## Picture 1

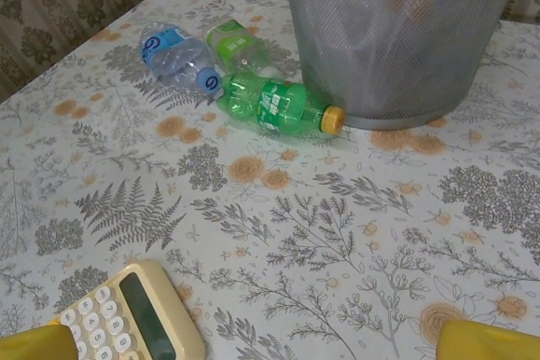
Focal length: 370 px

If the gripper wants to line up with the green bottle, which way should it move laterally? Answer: right
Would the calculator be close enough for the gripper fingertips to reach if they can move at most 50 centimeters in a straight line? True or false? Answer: true
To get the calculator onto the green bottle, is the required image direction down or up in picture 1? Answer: up
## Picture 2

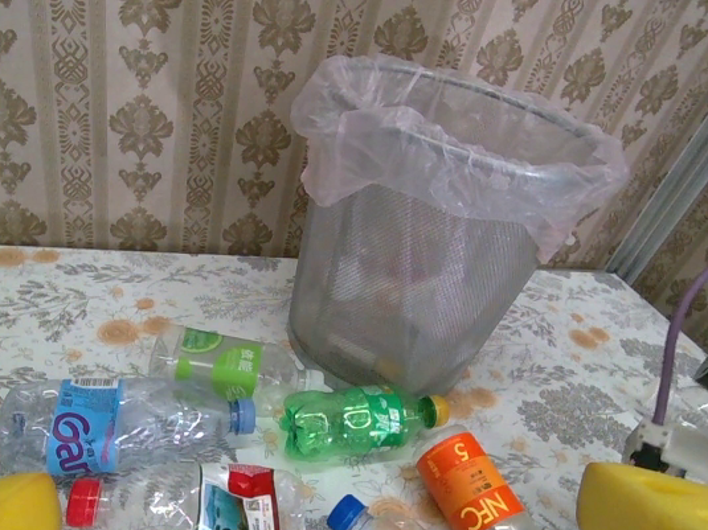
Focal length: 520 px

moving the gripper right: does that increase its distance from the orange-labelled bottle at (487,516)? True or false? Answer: false
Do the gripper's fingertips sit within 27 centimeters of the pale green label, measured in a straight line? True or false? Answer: false
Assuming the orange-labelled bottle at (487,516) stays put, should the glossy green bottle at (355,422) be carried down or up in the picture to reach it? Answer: down
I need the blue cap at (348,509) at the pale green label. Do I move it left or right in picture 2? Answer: left
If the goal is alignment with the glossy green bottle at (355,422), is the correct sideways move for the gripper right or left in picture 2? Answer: right
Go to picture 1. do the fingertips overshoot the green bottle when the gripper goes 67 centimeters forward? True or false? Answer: true
